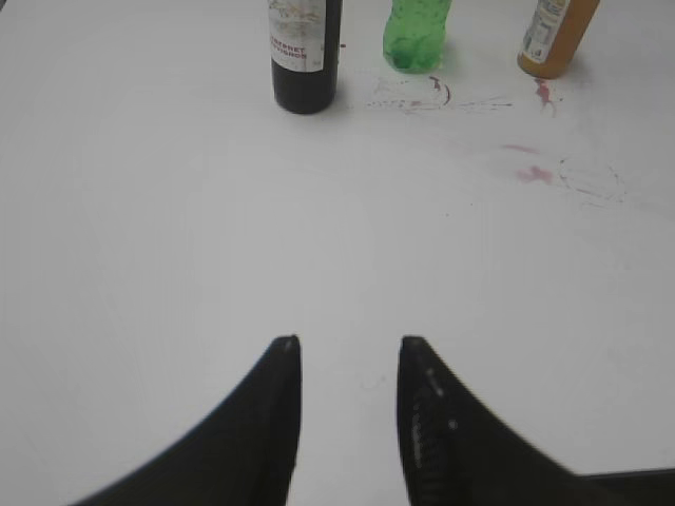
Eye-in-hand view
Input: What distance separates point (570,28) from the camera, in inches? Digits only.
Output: 20.4
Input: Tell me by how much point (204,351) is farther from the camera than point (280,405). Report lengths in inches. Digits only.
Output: 10.1
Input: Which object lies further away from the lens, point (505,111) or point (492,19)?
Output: point (492,19)
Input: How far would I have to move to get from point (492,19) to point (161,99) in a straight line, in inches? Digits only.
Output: 16.2
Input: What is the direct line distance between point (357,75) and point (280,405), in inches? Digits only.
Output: 20.2
